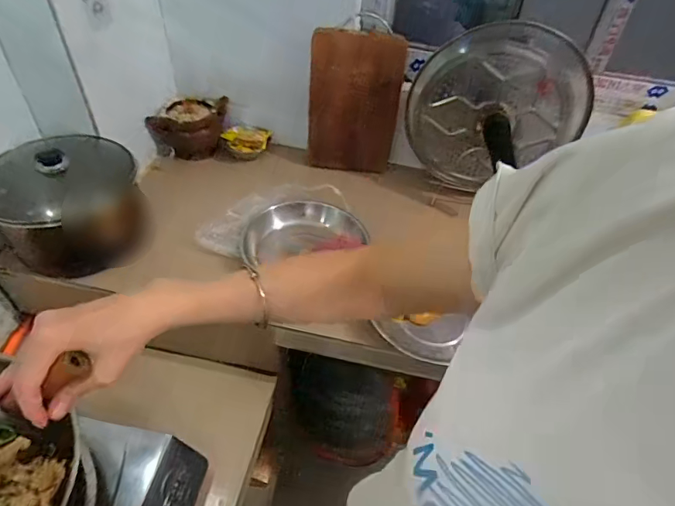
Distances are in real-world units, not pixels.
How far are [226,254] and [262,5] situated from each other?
0.47m

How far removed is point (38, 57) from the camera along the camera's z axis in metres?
0.69

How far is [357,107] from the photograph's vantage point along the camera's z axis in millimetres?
960

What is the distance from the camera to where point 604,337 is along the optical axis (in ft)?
0.63

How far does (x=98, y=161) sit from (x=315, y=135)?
43.0 cm

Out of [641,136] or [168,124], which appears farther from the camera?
[168,124]

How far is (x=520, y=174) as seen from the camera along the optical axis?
10.42 inches

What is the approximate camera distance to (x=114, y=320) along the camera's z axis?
0.38m

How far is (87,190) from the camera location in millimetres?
782

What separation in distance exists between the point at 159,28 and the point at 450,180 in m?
0.63

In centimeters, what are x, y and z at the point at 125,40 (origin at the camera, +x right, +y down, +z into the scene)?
(-38.6, -38.8, 83.8)

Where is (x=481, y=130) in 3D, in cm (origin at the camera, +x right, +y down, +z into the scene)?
(27.3, -23.2, 86.9)

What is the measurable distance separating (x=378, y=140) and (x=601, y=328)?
0.88 m

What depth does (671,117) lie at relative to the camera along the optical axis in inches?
8.31

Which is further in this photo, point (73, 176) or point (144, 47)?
point (144, 47)

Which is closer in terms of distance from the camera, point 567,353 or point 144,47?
point 567,353

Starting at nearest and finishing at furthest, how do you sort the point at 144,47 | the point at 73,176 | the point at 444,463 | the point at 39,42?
the point at 444,463, the point at 39,42, the point at 73,176, the point at 144,47

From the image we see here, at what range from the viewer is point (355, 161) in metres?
1.05

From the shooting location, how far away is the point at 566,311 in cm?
21.1

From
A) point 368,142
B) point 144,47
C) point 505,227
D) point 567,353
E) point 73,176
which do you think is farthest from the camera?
point 368,142

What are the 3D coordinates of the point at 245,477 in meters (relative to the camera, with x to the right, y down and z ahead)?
(-0.164, 0.401, 0.819)

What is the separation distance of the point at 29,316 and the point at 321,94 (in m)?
0.69

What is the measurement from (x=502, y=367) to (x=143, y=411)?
0.72 m
